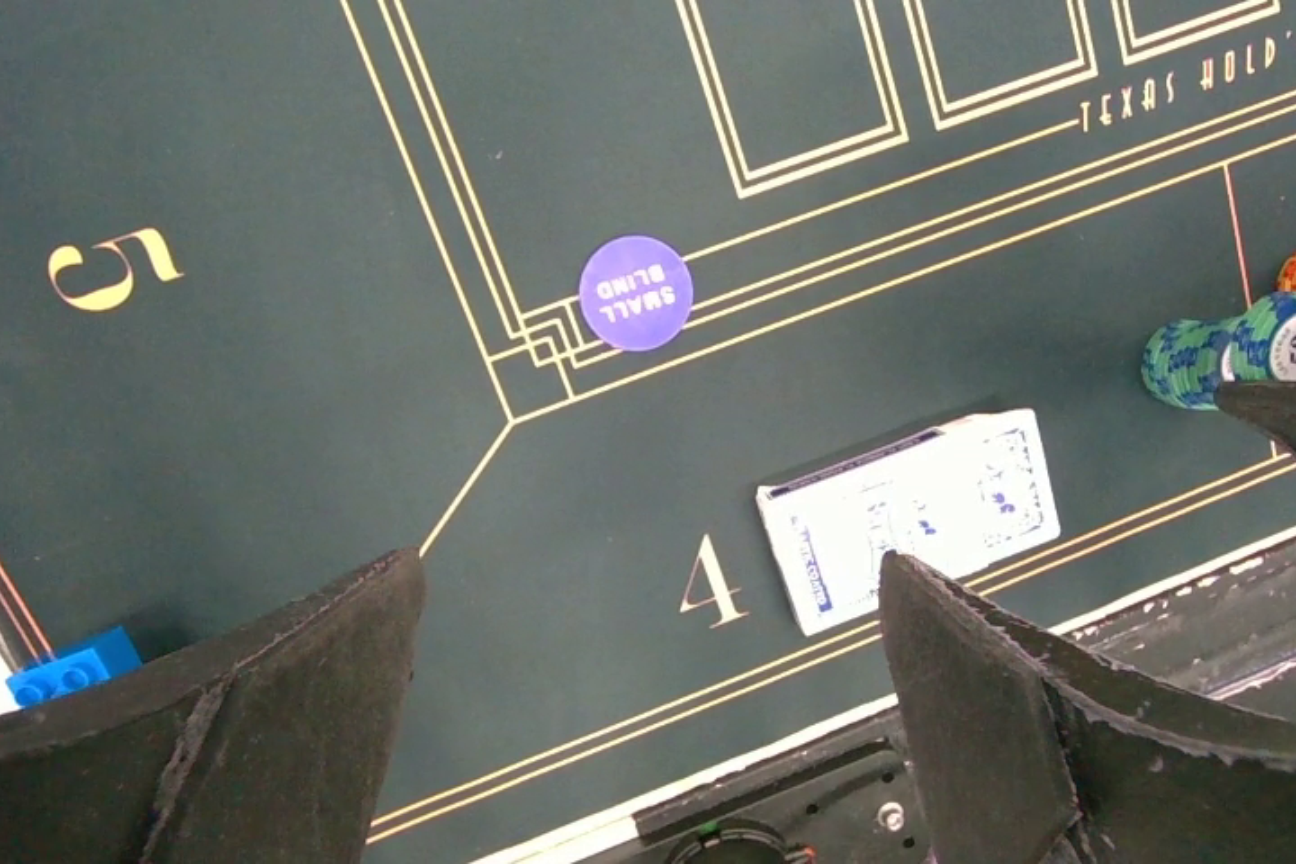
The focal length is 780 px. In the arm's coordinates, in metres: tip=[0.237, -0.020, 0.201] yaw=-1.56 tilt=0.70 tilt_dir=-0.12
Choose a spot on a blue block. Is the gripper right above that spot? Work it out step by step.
Blue block: at (94, 661)
Spot straight below the gripper: (617, 429)
Offset right in the image ≈ -0.194 m
Offset up in the image ≈ -0.080 m
Image right, in the arm's axes = (cos(yaw), sin(yaw)) = (cos(-1.56), sin(-1.56)) = (0.011, -1.000)
Image up, in the arm's axes = (-sin(yaw), cos(yaw)) = (1.000, 0.011)
Move = offset right * image right + offset up * image up = -0.194 * (0.011, -1.000) + (-0.080) * (1.000, 0.011) = (-0.082, 0.193) m
Target = tip + move = (0.237, -0.020) + (-0.082, 0.193) = (0.155, 0.173) m
Length of the move = sqrt((-0.082)^2 + 0.193^2) = 0.210 m
Lined up (within 0.02 m)? 0.210 >= 0.02, so no
